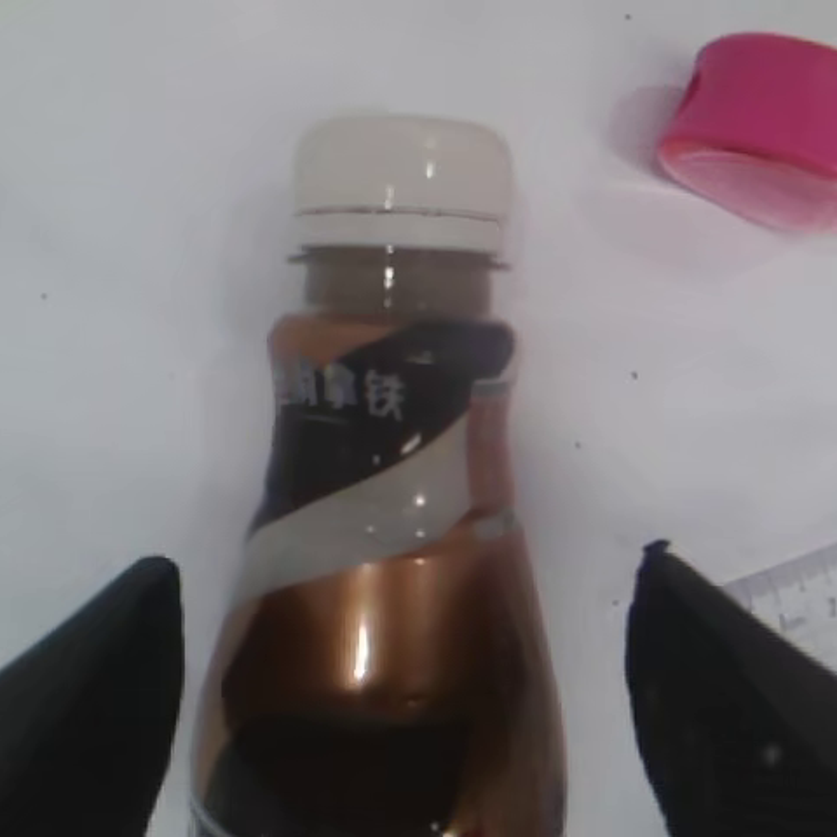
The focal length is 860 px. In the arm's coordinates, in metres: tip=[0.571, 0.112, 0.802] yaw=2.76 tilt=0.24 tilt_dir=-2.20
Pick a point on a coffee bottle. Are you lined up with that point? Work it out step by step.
Coffee bottle: at (379, 701)
Spot straight below the gripper: (405, 616)
Gap right in the image ≈ -0.004 m
Gap up in the image ≈ -0.006 m
Image right, in the arm's axes = (cos(yaw), sin(yaw)) = (cos(2.76), sin(2.76)) = (-0.928, 0.372)
Image up, in the arm's axes = (-sin(yaw), cos(yaw)) = (-0.372, -0.928)
Move = gap right × image right + gap up × image up = -0.004 × (-0.928, 0.372) + (-0.006) × (-0.372, -0.928) = (0.006, 0.004) m
Target = tip + move = (0.571, 0.112) + (0.006, 0.004) = (0.577, 0.116) m
Length of the move = √(0.006² + 0.004²) = 0.007 m
Lined up (within 0.02 m)? 0.007 < 0.02, so yes
